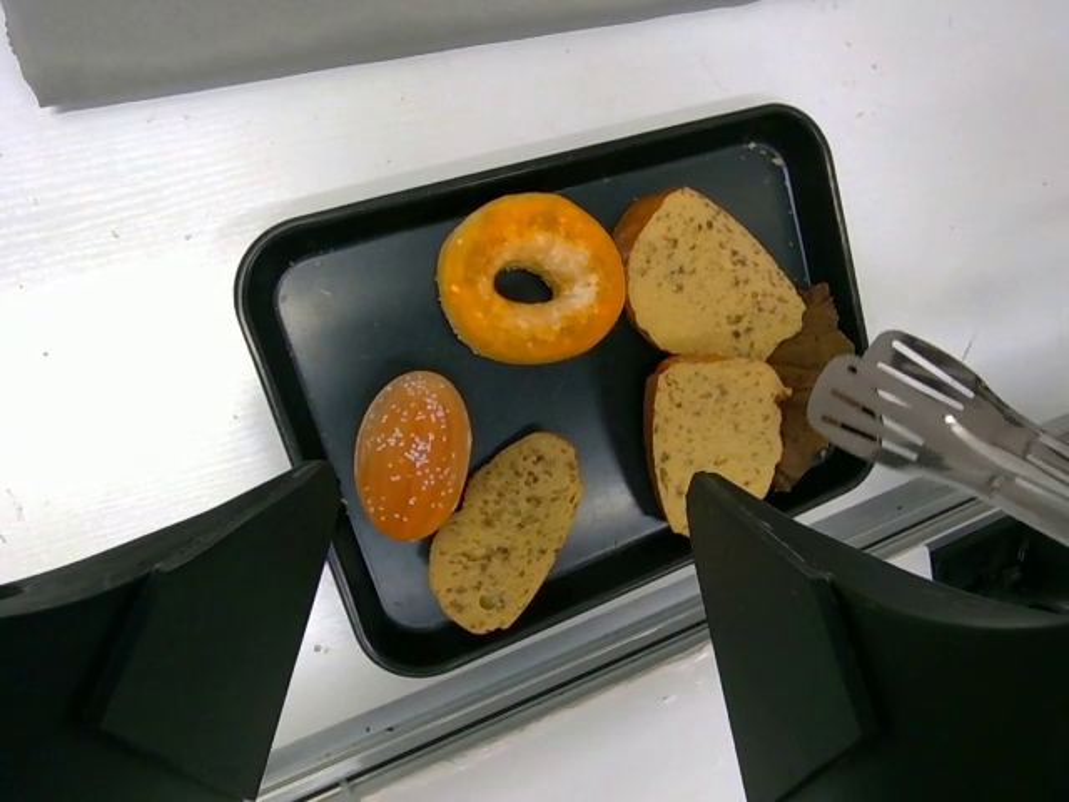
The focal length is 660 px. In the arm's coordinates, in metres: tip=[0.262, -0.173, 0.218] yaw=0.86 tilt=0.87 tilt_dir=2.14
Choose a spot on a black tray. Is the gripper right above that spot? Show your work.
Black tray: pixel (339, 313)
Where the gripper would land: (409, 422)
Gap right in the image ~ -0.029 m
Gap up in the image ~ 0.053 m
Image right, in the arm's axes = (cos(yaw), sin(yaw)) = (cos(0.86), sin(0.86)) = (0.652, 0.758)
Image up, in the arm's axes = (-sin(yaw), cos(yaw)) = (-0.758, 0.652)
Move = gap right * image right + gap up * image up = -0.029 * (0.652, 0.758) + 0.053 * (-0.758, 0.652) = (-0.059, 0.013) m
Goal = tip + move = (0.262, -0.173) + (-0.059, 0.013) = (0.203, -0.160) m
Length of the move = sqrt((-0.059)**2 + 0.013**2) = 0.060 m
Lined up (within 0.02 m)? 0.060 >= 0.02, so no
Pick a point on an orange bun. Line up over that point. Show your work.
Orange bun: pixel (413, 438)
Where the gripper would land: (409, 422)
Gap right in the image ~ 0.002 m
Gap up in the image ~ -0.007 m
Image right, in the arm's axes = (cos(yaw), sin(yaw)) = (cos(0.86), sin(0.86)) = (0.652, 0.758)
Image up, in the arm's axes = (-sin(yaw), cos(yaw)) = (-0.758, 0.652)
Move = gap right * image right + gap up * image up = 0.002 * (0.652, 0.758) + (-0.007) * (-0.758, 0.652) = (0.007, -0.003) m
Goal = tip + move = (0.262, -0.173) + (0.007, -0.003) = (0.269, -0.176) m
Length of the move = sqrt(0.007**2 + (-0.003)**2) = 0.008 m
Lined up before moving (within 0.02 m)? 0.008 < 0.02, so yes
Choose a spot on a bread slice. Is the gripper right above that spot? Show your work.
Bread slice: pixel (495, 552)
Where the gripper would land: (409, 422)
Gap right in the image ~ 0.046 m
Gap up in the image ~ -0.069 m
Image right, in the arm's axes = (cos(yaw), sin(yaw)) = (cos(0.86), sin(0.86)) = (0.652, 0.758)
Image up, in the arm's axes = (-sin(yaw), cos(yaw)) = (-0.758, 0.652)
Move = gap right * image right + gap up * image up = 0.046 * (0.652, 0.758) + (-0.069) * (-0.758, 0.652) = (0.082, -0.010) m
Goal = tip + move = (0.262, -0.173) + (0.082, -0.010) = (0.344, -0.183) m
Length of the move = sqrt(0.082**2 + (-0.010)**2) = 0.083 m
Lined up (within 0.02 m)? 0.083 >= 0.02, so no
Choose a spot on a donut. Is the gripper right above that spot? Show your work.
Donut: pixel (537, 233)
Where the gripper would land: (409, 422)
Gap right in the image ~ 0.062 m
Gap up in the image ~ 0.090 m
Image right, in the arm's axes = (cos(yaw), sin(yaw)) = (cos(0.86), sin(0.86)) = (0.652, 0.758)
Image up, in the arm's axes = (-sin(yaw), cos(yaw)) = (-0.758, 0.652)
Move = gap right * image right + gap up * image up = 0.062 * (0.652, 0.758) + 0.090 * (-0.758, 0.652) = (-0.028, 0.106) m
Goal = tip + move = (0.262, -0.173) + (-0.028, 0.106) = (0.234, -0.067) m
Length of the move = sqrt((-0.028)**2 + 0.106**2) = 0.110 m
Lined up (within 0.02 m)? 0.110 >= 0.02, so no
